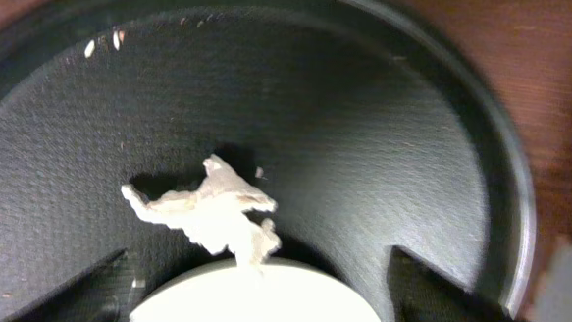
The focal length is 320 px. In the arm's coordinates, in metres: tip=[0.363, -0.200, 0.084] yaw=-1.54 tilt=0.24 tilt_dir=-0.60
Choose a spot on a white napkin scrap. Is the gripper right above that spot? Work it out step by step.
White napkin scrap: pixel (209, 210)
Where the gripper would land: (244, 189)
Offset right in the picture ≈ -0.016 m
Offset up in the picture ≈ -0.011 m
Picture right, in the arm's axes = (cos(yaw), sin(yaw)) = (cos(-1.54), sin(-1.54)) = (0.031, -1.000)
Picture up, in the arm's axes = (-sin(yaw), cos(yaw)) = (1.000, 0.031)
Move = offset right × picture right + offset up × picture up = -0.016 × (0.031, -1.000) + (-0.011) × (1.000, 0.031) = (-0.011, 0.016) m
Goal = tip + move = (0.363, -0.200) + (-0.011, 0.016) = (0.352, -0.184) m
Distance to move = √((-0.011)² + 0.016²) = 0.019 m
Lined up (within 0.02 m)? 0.019 < 0.02, so yes
